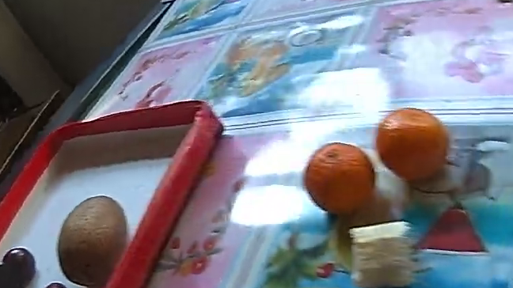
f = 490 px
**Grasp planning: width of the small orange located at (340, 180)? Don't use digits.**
three centimetres

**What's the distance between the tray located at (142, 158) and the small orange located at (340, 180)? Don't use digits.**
nineteen centimetres

